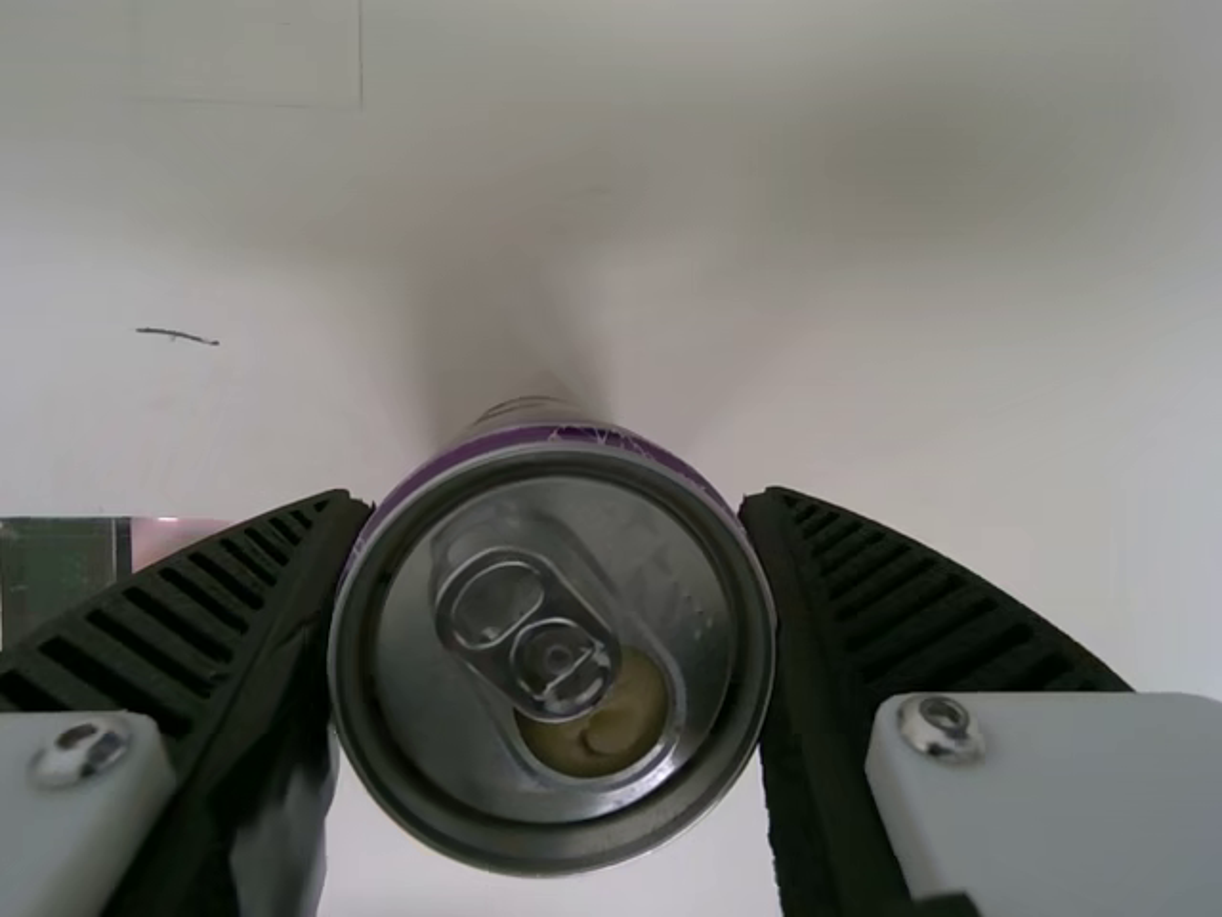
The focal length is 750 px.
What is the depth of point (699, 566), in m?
0.098
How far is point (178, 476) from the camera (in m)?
0.219
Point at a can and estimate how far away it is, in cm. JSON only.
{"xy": [548, 667], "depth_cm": 9.3}
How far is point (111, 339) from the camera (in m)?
0.211
